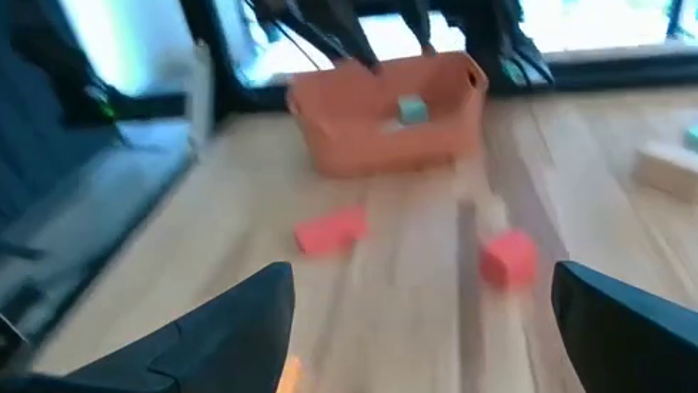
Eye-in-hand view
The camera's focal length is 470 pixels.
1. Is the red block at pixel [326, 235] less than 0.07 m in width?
Yep.
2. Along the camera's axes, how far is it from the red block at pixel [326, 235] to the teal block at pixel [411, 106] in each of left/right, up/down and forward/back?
Right: 0.083 m; up: 0.141 m; forward: 0.151 m.
